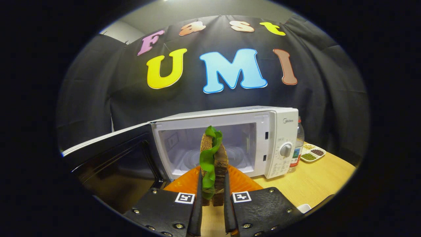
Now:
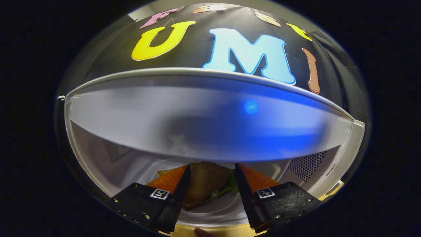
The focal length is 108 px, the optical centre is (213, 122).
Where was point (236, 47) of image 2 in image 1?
[221, 69]
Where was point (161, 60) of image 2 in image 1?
[174, 87]
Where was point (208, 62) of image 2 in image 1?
[206, 85]
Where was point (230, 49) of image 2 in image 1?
[217, 72]
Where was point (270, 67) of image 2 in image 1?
[246, 78]
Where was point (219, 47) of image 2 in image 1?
[210, 72]
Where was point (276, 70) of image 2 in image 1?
[251, 80]
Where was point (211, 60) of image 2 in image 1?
[207, 83]
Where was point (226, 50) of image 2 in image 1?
[215, 73]
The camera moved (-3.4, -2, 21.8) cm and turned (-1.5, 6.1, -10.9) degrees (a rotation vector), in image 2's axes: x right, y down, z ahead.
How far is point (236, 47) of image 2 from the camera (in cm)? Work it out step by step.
Same point in image 1: (221, 69)
Lens distortion: too large to triangulate
Depth ≈ 28.7 cm
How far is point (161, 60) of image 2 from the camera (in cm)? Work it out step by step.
Same point in image 1: (174, 87)
Lens distortion: too large to triangulate
Depth ≈ 30.0 cm
